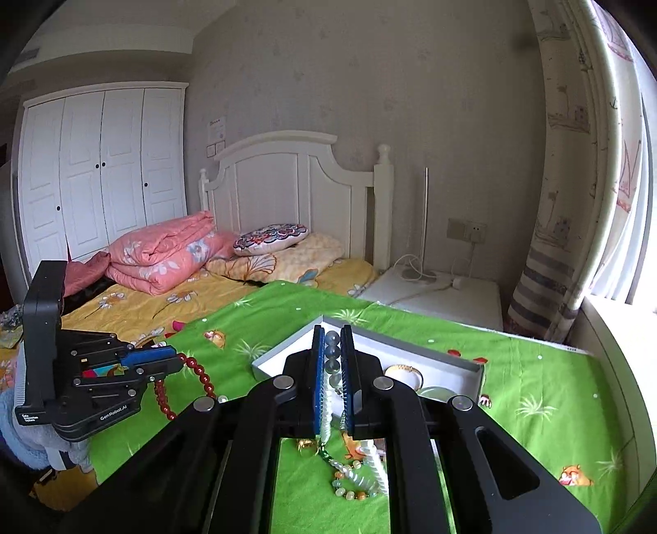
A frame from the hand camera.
Roughly how far is the surface at (271, 127) from the surface at (229, 277) in the actual scene?
Answer: 0.96 m
how far away is the surface at (270, 189) from the camera in this shot
Answer: 1.45 m
Give me the depth of the surface at (275, 181).
Answer: 1.41 m
What distance separates the surface at (271, 127) from the camera?
Answer: 1.36 m
